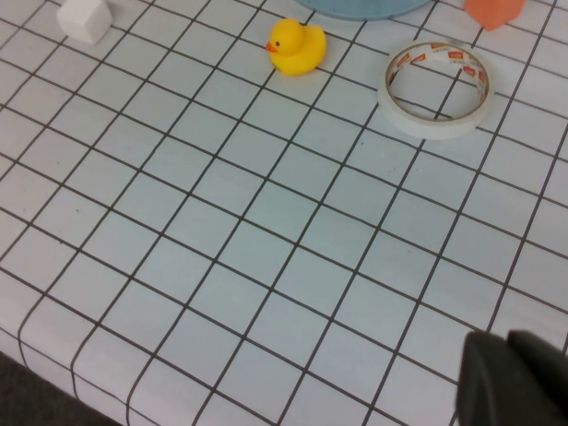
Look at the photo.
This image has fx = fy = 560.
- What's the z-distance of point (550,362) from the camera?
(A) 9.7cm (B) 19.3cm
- A
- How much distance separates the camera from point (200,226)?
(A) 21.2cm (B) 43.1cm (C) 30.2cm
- B
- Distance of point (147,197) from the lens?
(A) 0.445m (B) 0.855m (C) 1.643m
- A
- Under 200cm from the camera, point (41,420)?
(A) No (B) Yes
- B
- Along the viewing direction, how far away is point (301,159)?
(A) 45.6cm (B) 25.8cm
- A
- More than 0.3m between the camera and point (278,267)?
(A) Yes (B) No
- A
